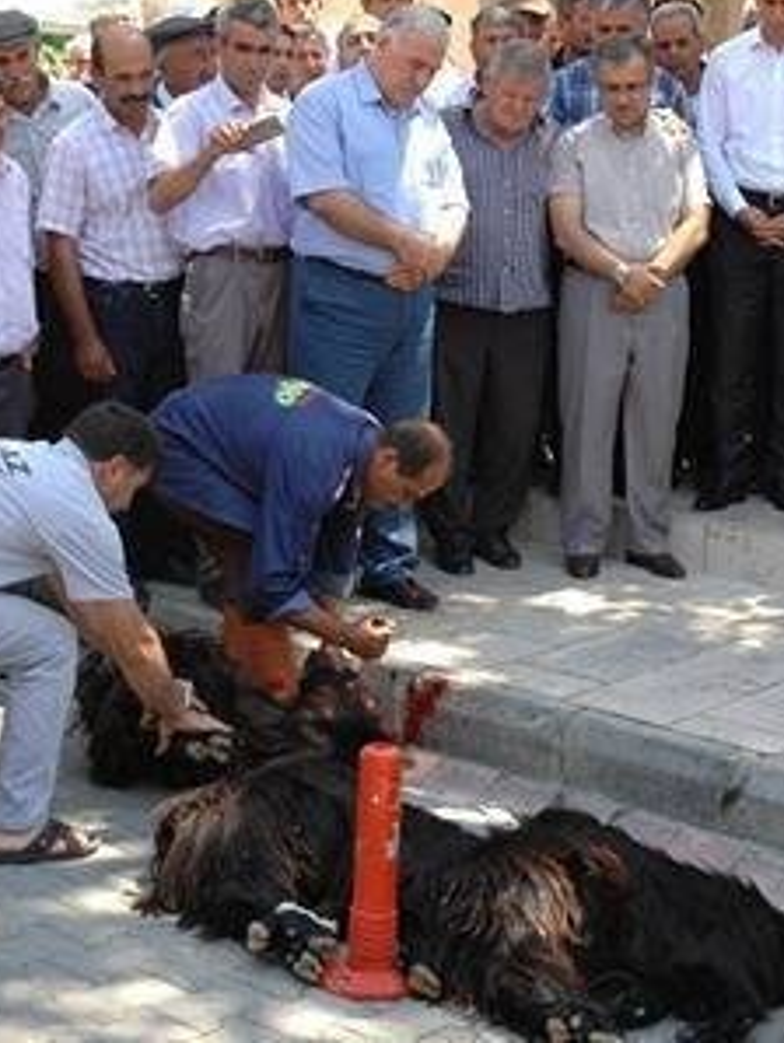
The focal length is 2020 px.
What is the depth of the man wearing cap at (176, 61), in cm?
838.3
